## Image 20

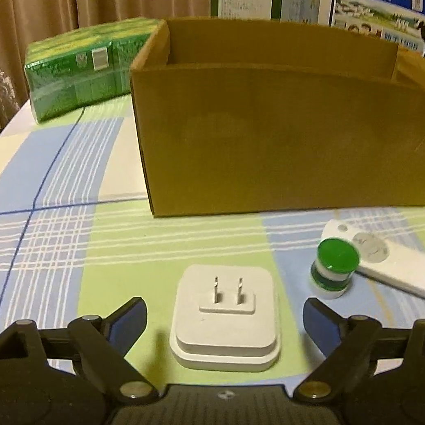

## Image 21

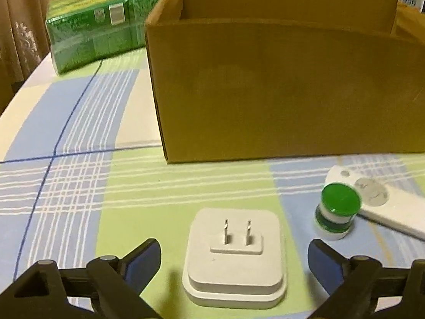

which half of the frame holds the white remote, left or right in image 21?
Right.

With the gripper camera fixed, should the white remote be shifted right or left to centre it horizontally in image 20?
Left.

